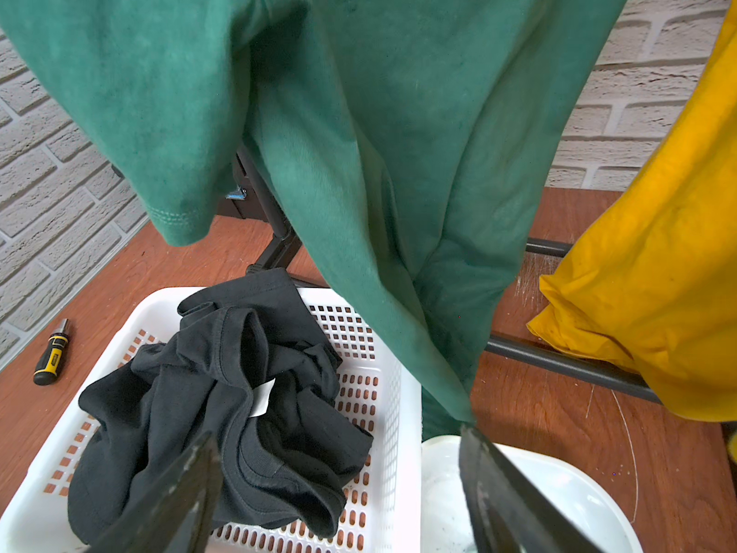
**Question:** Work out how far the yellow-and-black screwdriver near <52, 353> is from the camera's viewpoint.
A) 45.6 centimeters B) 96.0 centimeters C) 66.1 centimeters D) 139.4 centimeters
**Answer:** A

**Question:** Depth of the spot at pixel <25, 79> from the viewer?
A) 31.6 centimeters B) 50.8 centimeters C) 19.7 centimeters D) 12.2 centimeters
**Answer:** B

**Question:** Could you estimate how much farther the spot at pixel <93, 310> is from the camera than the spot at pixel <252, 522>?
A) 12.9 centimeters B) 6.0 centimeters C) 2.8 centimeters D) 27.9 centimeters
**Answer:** D

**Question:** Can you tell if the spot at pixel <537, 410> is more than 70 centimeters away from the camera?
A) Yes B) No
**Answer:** B

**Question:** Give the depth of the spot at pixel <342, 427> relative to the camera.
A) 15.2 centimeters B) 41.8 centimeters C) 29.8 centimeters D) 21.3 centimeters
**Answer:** C

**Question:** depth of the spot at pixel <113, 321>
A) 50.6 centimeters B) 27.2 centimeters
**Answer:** A

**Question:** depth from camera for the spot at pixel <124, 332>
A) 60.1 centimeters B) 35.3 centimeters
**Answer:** B

